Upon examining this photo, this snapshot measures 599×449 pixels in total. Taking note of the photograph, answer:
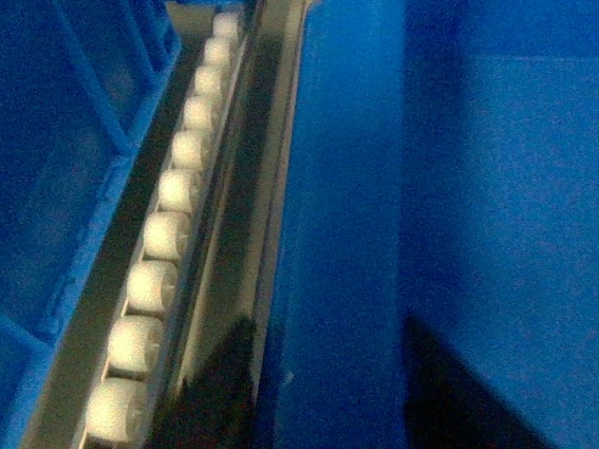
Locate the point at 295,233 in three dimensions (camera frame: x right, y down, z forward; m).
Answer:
(-0.001, 0.001, 0.080)

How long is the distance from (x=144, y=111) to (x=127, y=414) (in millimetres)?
209

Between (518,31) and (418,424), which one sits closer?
(418,424)

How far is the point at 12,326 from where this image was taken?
227 millimetres

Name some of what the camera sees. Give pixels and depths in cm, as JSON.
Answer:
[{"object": "roller track", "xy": [158, 237], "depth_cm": 31.1}]

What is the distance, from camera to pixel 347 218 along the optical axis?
7.9 cm

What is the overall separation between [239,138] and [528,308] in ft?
0.90

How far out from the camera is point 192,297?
31.5 cm

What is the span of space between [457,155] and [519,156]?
0.03 metres

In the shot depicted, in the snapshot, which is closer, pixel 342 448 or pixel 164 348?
pixel 342 448

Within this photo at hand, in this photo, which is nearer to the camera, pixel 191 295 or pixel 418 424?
pixel 418 424

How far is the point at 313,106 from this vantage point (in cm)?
8.9

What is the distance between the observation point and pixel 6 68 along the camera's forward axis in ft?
0.70

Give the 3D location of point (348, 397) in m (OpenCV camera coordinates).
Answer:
(0.007, 0.024, 0.070)

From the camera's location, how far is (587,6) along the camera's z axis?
0.25 m

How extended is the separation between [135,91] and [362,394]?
1.063 ft

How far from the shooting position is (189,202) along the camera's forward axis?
0.33 m

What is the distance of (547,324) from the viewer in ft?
0.74
